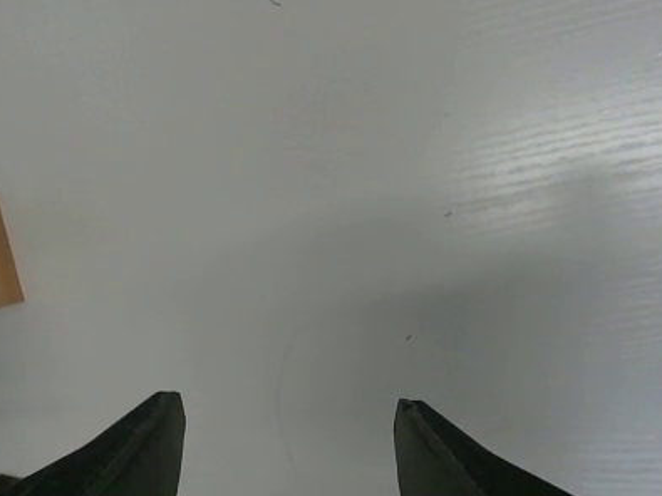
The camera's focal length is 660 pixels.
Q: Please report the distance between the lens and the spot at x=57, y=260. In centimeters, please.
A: approximately 42.4 cm
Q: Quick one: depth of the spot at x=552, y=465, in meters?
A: approximately 0.329 m
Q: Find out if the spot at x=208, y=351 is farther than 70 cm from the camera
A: nope
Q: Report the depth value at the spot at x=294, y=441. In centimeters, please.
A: approximately 37.7 cm
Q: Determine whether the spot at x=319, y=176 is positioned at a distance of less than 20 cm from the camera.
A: nope
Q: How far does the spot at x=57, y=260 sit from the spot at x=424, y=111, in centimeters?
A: approximately 25.3 cm
